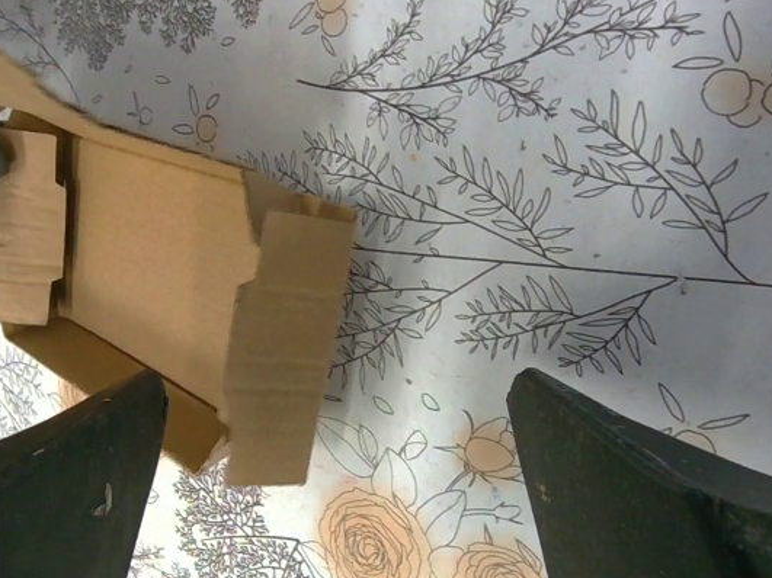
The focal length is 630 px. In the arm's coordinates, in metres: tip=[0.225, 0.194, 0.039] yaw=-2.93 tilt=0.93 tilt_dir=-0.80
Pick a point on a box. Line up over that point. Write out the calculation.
Box: at (195, 256)
Where the gripper would land: (410, 357)
Gap right in the image ≈ -0.076 m
Gap up in the image ≈ 0.028 m
Image right, in the arm's axes = (cos(yaw), sin(yaw)) = (cos(-2.93), sin(-2.93)) = (-0.978, -0.210)
Image up, in the arm's axes = (-sin(yaw), cos(yaw)) = (0.210, -0.978)
Move = gap right × image right + gap up × image up = -0.076 × (-0.978, -0.210) + 0.028 × (0.210, -0.978) = (0.080, -0.011) m
Target = tip + move = (0.225, 0.194) + (0.080, -0.011) = (0.305, 0.183) m
Distance to move = √(0.080² + (-0.011)²) = 0.081 m
Lined up before moving (within 0.02 m)? 0.081 ≥ 0.02, so no
